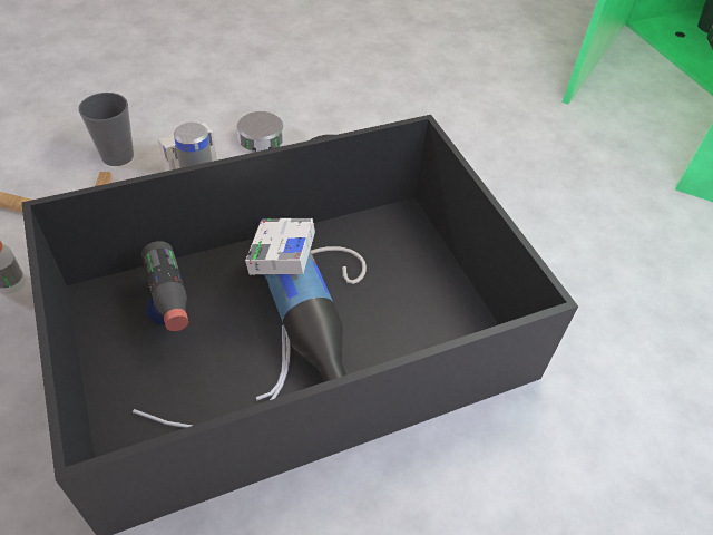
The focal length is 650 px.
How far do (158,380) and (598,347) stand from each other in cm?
62.9

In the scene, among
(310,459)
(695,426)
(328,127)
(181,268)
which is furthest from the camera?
(328,127)

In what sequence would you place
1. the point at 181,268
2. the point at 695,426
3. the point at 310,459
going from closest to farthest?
the point at 310,459 < the point at 695,426 < the point at 181,268

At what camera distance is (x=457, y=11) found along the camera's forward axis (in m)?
1.57

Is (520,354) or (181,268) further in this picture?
(181,268)

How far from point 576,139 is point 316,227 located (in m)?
0.56

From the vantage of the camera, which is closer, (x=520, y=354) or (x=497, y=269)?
(x=520, y=354)

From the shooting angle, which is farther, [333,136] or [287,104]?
[287,104]

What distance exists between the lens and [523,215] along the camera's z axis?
113.0 centimetres

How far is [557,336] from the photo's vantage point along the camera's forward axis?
830mm

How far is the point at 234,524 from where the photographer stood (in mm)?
767

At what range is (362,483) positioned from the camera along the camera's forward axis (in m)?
0.81

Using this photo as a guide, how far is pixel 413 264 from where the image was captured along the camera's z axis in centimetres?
104.0

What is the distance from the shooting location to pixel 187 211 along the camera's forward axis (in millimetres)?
961

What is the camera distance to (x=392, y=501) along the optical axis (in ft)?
2.61

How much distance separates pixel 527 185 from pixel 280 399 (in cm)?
69.2

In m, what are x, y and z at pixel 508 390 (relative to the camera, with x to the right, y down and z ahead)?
(0.210, 0.170, 0.902)

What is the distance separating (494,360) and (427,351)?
0.12m

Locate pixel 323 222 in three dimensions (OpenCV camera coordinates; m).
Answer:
(-0.055, -0.075, 1.090)

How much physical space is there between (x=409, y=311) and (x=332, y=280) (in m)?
0.13

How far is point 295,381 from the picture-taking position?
2.923 feet

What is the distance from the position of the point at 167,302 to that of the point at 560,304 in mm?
504

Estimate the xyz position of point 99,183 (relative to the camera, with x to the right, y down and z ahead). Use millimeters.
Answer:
(-434, -142, 1104)
